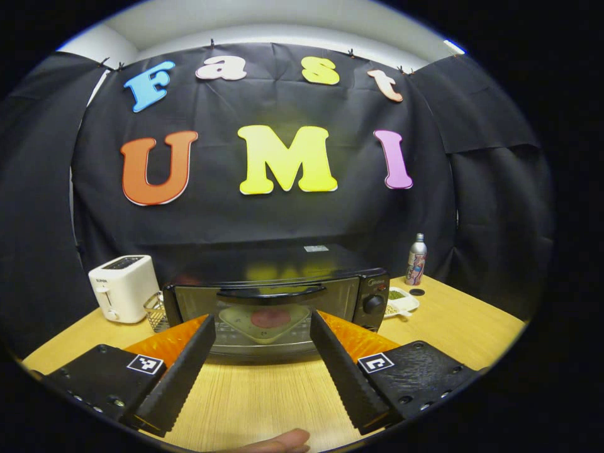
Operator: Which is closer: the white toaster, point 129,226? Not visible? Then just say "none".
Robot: The white toaster
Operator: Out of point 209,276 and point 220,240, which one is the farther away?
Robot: Point 220,240
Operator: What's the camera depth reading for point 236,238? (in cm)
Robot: 66.5 cm
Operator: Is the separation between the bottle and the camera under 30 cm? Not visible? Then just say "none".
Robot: Nope
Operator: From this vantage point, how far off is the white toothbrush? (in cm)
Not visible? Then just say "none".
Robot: none
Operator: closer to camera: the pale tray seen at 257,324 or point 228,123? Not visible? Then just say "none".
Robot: The pale tray seen at 257,324
